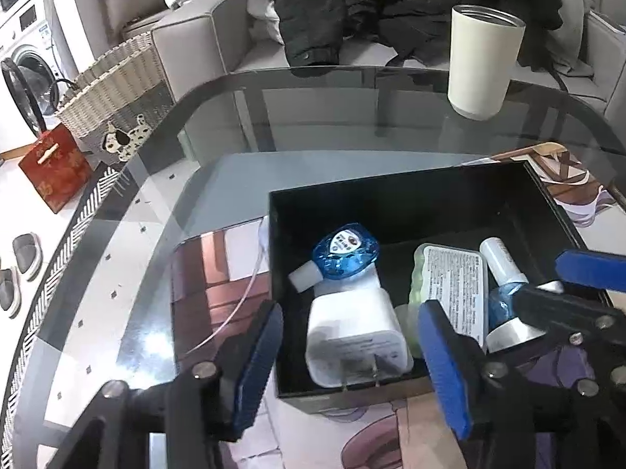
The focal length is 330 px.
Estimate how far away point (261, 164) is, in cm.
34.5
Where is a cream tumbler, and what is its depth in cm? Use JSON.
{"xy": [485, 35], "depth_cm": 27.3}
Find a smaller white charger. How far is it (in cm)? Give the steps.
Position in the image: (356, 342)
Edge pixels: (306, 347), (400, 327)
Size in pixels = sqrt((400 - 306)**2 + (347 - 327)**2) = 96 px
Physical size ~ 4.0 cm
Distance from the camera = focal length * physical size / size in pixels = 330 * 4.0 / 96 = 13.8 cm
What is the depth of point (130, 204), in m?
0.316
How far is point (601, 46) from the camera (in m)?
0.595
